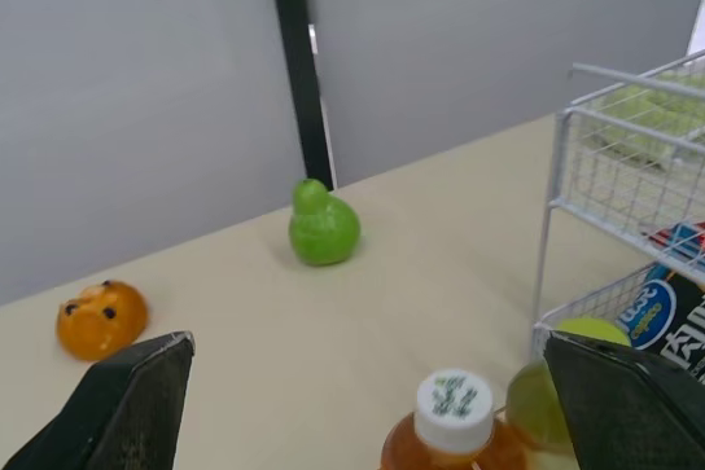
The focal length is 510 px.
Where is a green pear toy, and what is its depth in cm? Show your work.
Pixel: (325, 229)
Opposite edges: (324, 185), (324, 264)
Size in pixels = 264 - 185 = 79 px
Physical size ≈ 8.0 cm
Depth = focal length × physical size / size in pixels = 510 × 8.0 / 79 = 51.6 cm
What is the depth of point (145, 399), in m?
0.074
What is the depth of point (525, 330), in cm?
41.5
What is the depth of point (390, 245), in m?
0.549
